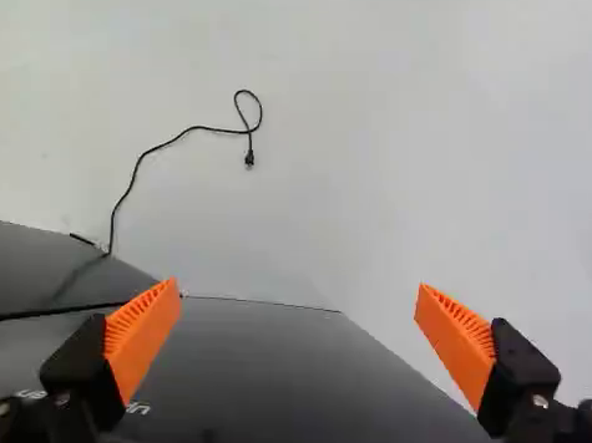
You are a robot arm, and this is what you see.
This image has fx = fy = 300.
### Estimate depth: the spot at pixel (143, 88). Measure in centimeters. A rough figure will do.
107

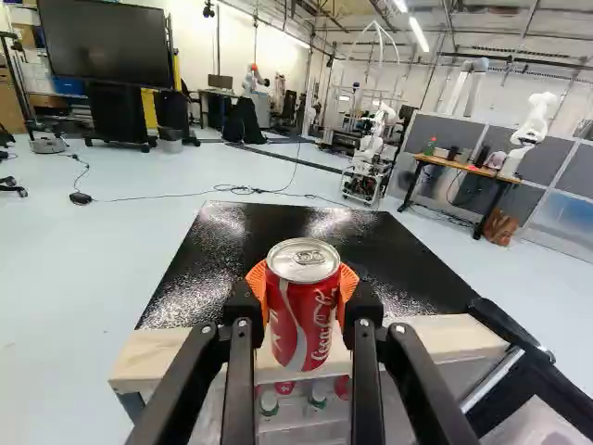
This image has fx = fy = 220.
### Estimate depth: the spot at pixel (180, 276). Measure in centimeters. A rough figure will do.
32

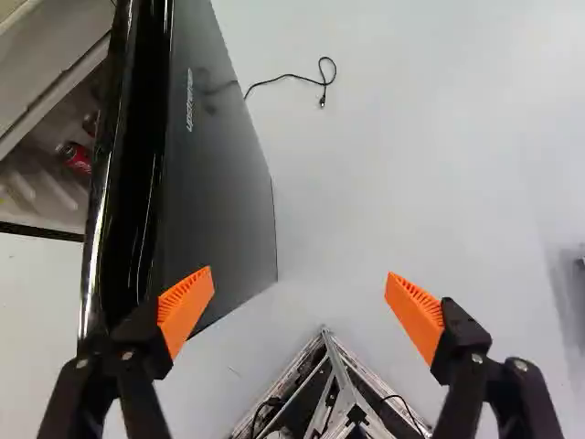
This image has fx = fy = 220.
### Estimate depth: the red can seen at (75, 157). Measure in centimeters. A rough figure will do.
46

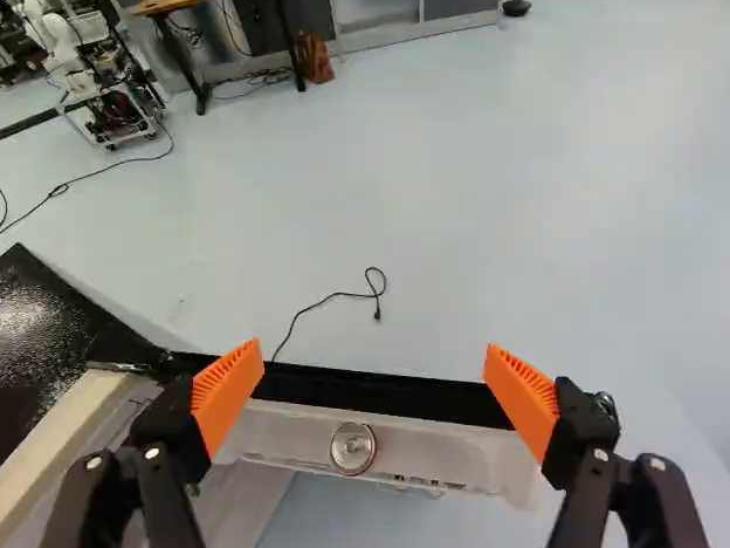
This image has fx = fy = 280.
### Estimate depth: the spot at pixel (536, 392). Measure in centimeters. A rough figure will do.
13

